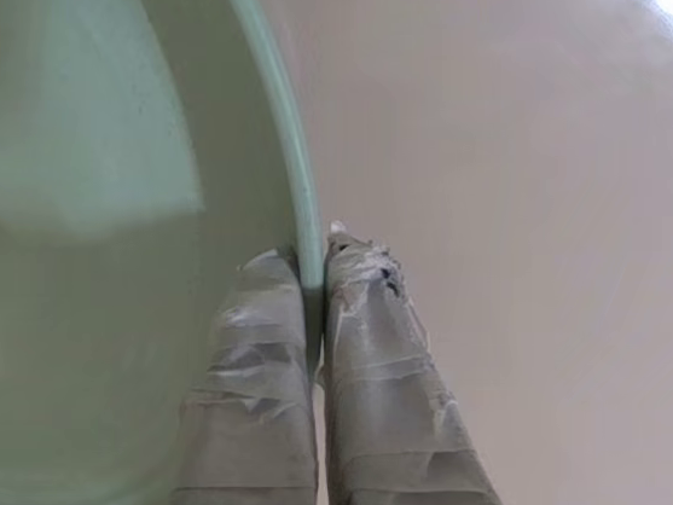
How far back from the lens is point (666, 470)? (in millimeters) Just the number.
207
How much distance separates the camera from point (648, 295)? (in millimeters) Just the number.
190
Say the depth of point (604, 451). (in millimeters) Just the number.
204
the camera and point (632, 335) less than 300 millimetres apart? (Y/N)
Y
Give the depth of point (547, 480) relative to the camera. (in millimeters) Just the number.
208
